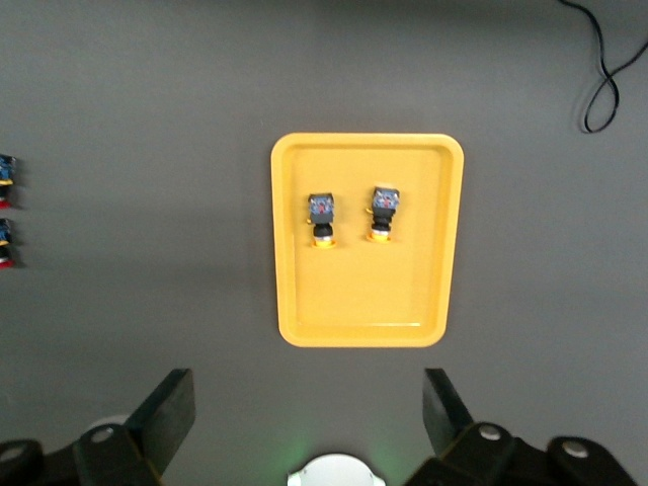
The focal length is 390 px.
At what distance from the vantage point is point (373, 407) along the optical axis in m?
0.707

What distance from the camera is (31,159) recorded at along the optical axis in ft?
1.877

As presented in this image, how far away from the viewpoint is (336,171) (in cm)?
57.0

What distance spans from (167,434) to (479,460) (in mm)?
96

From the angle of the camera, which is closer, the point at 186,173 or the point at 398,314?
the point at 186,173

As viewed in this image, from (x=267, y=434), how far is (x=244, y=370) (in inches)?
5.82

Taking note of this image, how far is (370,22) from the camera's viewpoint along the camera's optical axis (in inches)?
20.08

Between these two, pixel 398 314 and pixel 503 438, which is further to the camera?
pixel 398 314

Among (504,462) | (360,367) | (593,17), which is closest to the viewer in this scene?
(504,462)

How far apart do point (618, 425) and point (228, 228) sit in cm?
78.3

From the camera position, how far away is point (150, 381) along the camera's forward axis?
69.4cm

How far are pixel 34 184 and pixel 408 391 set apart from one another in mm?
691

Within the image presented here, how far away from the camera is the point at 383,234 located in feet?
1.858

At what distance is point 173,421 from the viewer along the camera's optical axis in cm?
13.2

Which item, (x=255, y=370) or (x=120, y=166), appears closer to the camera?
(x=120, y=166)

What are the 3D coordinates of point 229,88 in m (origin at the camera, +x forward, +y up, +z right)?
(0.538, 0.215, -0.135)

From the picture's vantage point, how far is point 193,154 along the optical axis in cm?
56.7

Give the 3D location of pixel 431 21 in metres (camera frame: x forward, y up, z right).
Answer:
(0.509, 0.292, 0.137)

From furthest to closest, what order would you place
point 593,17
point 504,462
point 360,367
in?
point 360,367, point 593,17, point 504,462

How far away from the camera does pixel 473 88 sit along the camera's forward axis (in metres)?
0.534

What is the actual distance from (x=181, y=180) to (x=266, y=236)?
5.90 inches

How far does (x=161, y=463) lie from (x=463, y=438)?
92 mm

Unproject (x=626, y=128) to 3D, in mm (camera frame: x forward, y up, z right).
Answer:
(548, 164, 423)
